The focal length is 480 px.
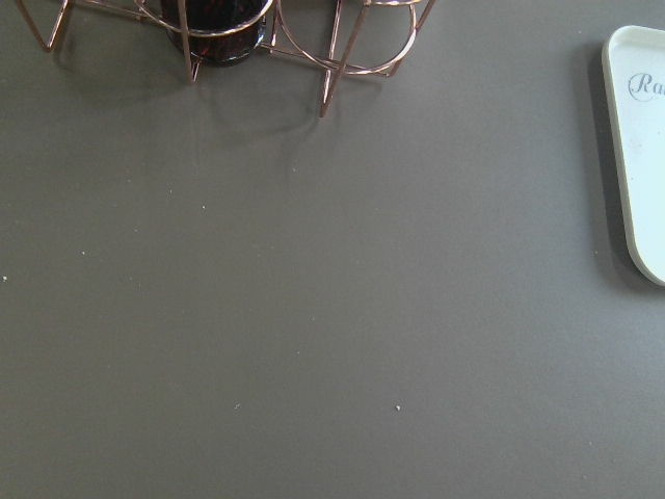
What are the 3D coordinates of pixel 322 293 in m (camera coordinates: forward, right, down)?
(0.312, -0.007, 0.027)

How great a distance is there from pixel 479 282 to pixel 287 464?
17.4 centimetres

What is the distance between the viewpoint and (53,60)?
1.001 ft

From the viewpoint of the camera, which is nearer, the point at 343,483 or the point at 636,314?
the point at 343,483

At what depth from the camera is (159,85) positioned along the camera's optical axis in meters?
0.317

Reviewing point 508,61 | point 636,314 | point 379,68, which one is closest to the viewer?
point 379,68

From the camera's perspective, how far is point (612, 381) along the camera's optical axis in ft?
1.129

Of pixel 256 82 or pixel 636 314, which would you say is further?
pixel 636 314

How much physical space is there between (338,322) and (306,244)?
55 millimetres

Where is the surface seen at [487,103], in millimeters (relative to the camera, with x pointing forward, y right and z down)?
(370, 119, -114)

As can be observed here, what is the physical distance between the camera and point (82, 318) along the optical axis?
0.278m

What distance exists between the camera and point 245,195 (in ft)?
1.030

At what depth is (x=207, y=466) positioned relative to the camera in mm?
276

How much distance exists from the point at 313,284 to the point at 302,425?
0.284ft

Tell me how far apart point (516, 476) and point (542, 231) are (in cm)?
17.1

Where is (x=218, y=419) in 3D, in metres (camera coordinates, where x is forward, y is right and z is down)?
(0.282, -0.067, 0.098)

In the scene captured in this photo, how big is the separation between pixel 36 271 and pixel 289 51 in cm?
21.6

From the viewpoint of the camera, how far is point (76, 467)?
10.30 inches

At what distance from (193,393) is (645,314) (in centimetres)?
32.8

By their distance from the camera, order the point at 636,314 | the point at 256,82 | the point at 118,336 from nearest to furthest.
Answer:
the point at 118,336 < the point at 256,82 < the point at 636,314

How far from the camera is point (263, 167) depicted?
1.052ft

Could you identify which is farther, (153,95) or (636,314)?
(636,314)

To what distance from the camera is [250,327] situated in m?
0.297
